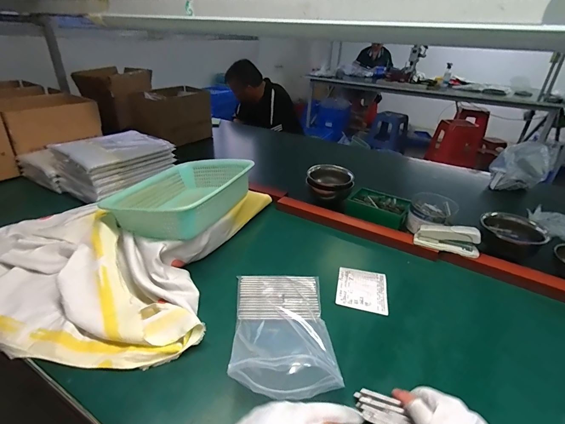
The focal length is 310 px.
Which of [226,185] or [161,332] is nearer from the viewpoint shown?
[161,332]

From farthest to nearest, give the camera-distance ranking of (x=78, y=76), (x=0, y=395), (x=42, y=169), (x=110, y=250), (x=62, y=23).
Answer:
(x=62, y=23) > (x=0, y=395) > (x=78, y=76) > (x=42, y=169) > (x=110, y=250)

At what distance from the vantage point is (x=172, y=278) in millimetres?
548

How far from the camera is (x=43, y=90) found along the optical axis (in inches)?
46.40

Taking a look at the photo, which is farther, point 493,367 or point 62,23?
point 62,23

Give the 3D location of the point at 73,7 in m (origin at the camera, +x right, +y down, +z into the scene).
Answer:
(-0.554, -0.544, 0.830)

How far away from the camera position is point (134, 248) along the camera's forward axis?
0.56 m

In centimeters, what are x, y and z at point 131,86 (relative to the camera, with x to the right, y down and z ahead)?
(-67.7, -56.3, 140.1)

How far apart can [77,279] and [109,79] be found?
1.12m

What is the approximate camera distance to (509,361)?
46.8 cm

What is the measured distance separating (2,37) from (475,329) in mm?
2981

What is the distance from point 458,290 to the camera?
22.64 inches

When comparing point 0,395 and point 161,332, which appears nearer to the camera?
point 161,332

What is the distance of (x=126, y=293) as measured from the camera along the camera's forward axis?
1.669ft

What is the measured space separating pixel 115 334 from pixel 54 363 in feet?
0.26

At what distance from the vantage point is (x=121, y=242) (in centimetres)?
57.0

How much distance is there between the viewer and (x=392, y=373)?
44.4cm

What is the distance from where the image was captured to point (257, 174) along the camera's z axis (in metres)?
1.71

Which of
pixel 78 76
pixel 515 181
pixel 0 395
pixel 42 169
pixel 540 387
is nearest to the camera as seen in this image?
pixel 540 387

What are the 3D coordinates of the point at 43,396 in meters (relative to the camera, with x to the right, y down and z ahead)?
(-1.275, 0.983, 1.666)

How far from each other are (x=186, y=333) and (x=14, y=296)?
0.32 m

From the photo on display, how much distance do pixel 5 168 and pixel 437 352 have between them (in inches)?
45.94

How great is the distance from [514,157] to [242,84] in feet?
4.83
